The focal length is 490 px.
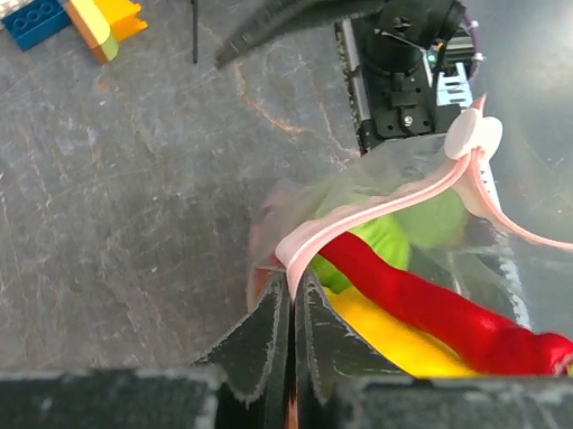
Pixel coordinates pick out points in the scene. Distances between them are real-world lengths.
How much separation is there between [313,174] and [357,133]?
69 millimetres

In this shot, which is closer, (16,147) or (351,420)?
(351,420)

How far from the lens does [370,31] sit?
497 millimetres

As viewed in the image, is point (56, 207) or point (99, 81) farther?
point (99, 81)

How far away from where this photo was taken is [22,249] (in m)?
0.477

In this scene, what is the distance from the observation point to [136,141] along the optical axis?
51.1 cm

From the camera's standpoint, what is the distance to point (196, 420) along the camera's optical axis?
32mm

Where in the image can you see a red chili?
(445, 311)

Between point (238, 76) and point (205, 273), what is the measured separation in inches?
8.62

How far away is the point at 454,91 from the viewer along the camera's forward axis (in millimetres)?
538

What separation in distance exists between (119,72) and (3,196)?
175 millimetres

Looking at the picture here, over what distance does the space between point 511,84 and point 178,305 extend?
43.6cm

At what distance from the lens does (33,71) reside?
1.733 ft

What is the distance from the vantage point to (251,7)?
1.837 ft

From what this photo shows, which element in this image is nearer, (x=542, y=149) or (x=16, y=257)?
(x=16, y=257)

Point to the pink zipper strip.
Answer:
(377, 211)

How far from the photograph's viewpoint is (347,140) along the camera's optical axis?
52.0 cm

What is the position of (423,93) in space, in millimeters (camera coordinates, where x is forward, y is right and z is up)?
(527, 150, 133)

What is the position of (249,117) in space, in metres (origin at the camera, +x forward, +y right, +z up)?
(0.523, -0.039, 0.105)
